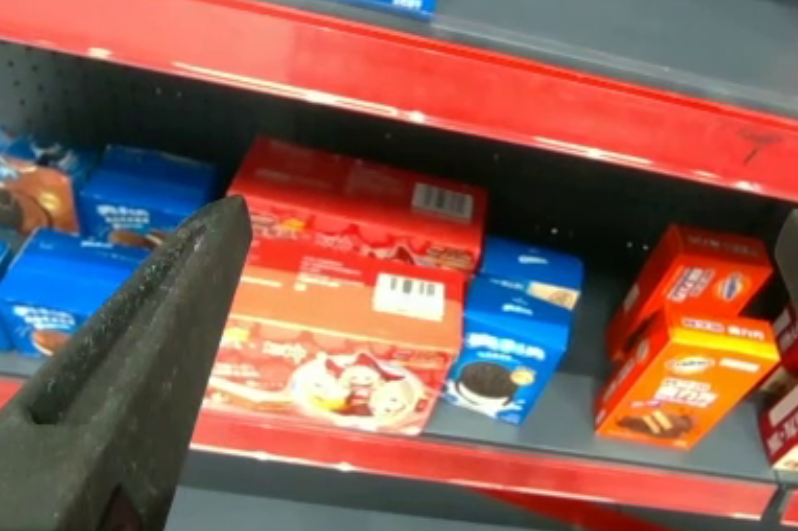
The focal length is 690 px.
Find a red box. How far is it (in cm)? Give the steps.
Position in the image: (341, 203)
Edges: (235, 180), (481, 238)
Apparent size = √((481 - 235)² + (238 - 180)²) = 253 px
Physical size ≈ 23.2 cm
Distance from the camera = focal length · physical size / apparent size = 690 · 23.2 / 253 = 63.3 cm
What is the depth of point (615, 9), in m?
0.394
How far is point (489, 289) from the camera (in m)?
0.658
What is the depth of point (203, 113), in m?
0.720
